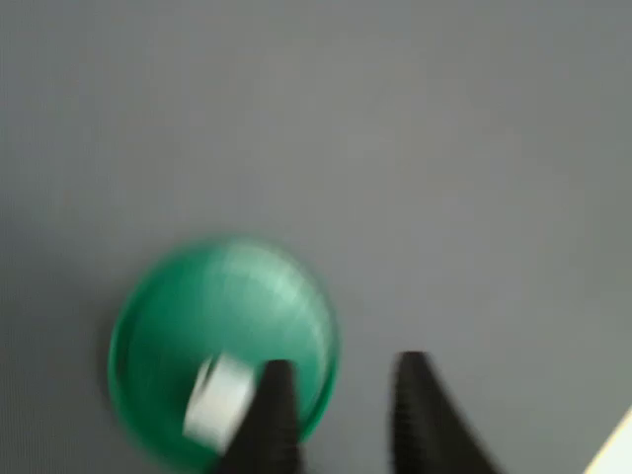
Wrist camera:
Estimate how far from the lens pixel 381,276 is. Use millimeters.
Its depth is about 241 mm.
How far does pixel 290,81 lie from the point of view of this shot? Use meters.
0.230 m, roughly.
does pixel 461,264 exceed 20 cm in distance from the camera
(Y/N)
Y.
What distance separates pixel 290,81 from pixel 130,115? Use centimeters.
~6.1 cm
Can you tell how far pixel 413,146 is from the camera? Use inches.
Maybe 9.4 in.
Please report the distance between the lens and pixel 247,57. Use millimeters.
The depth is 226 mm.
